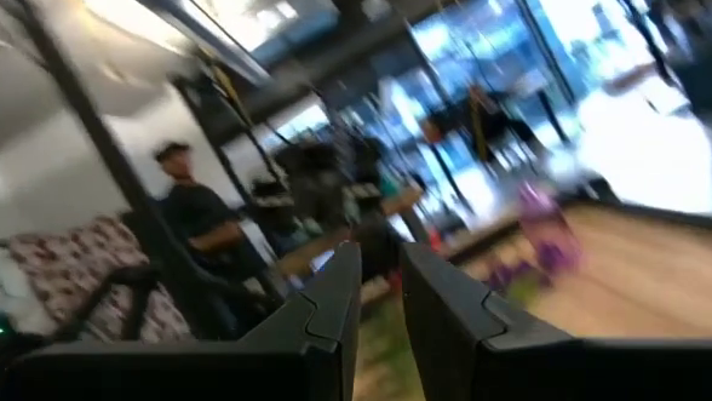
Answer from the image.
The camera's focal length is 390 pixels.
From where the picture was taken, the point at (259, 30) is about 377.2 centimeters away.
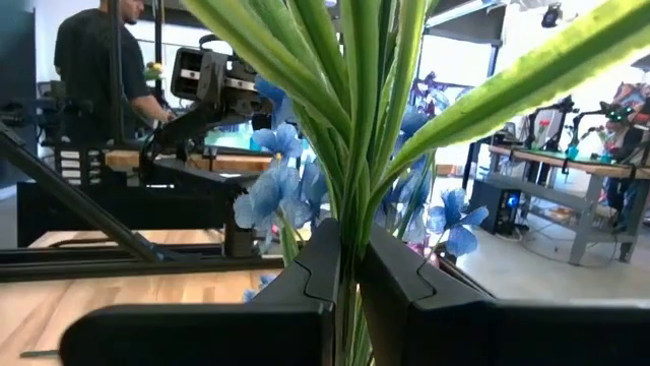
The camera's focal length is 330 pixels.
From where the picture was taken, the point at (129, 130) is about 154.4 centimeters away.
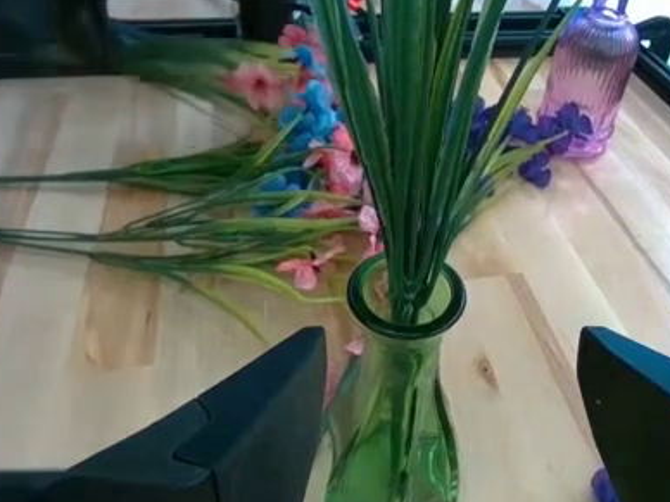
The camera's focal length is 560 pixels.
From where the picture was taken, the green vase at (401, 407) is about 19.3 centimeters away.
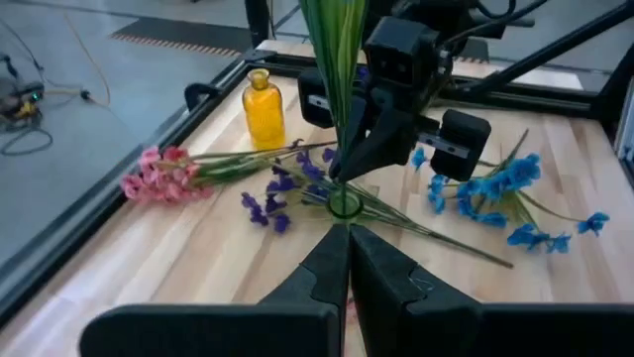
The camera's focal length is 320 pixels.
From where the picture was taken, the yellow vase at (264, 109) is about 51.2 centimeters away.
